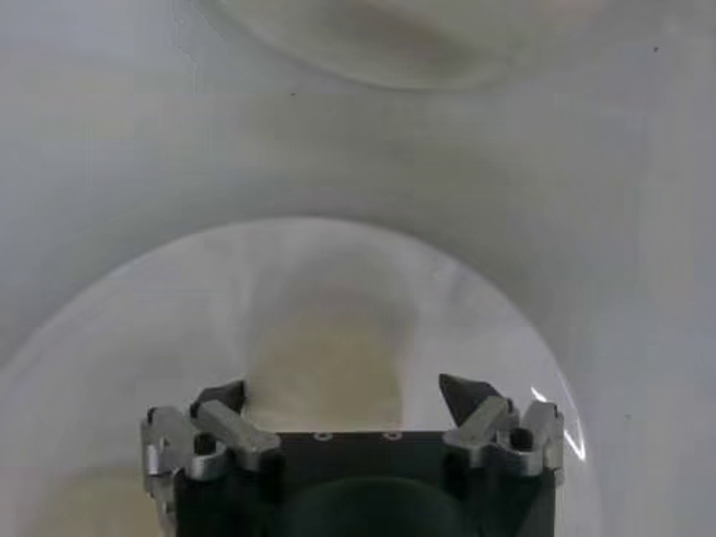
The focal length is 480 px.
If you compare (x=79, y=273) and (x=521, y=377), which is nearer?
(x=79, y=273)

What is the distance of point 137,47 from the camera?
229 millimetres

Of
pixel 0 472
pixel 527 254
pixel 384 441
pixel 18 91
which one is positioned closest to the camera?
pixel 384 441

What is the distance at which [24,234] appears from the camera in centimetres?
21.3

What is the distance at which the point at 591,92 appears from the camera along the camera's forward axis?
300 mm

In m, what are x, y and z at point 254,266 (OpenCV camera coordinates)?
(-0.049, -0.001, 0.223)

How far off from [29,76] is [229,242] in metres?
0.123

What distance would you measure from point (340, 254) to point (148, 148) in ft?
0.352

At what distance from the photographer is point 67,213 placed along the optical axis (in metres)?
0.219

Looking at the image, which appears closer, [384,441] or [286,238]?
[384,441]

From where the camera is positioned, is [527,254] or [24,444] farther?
[527,254]

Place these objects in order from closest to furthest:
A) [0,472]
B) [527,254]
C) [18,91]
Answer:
1. [0,472]
2. [18,91]
3. [527,254]

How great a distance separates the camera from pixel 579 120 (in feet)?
0.976

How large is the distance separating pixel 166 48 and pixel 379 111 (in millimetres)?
112

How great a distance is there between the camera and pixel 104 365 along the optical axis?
20.9cm

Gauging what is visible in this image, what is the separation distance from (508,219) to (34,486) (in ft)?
0.890

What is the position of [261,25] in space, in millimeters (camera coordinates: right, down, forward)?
(-47, -117, 232)

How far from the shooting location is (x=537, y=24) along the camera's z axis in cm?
28.5

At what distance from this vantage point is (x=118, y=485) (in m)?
0.215

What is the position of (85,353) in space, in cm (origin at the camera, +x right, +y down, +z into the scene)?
(-12.0, 3.7, 20.4)

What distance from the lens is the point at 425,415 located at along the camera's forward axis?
0.852 ft

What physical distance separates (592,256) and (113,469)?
285mm

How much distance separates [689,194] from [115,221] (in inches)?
13.35
